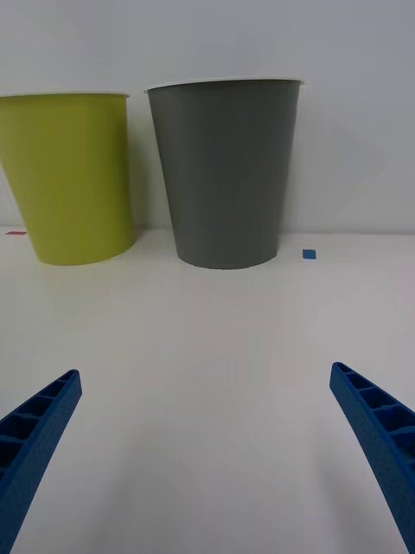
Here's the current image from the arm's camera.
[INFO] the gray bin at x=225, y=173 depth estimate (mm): 403
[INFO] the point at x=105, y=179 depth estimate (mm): 477
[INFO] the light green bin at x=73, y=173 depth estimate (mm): 450
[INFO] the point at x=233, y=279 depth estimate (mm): 436
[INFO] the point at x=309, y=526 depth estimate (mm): 172
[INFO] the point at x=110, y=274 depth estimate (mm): 467
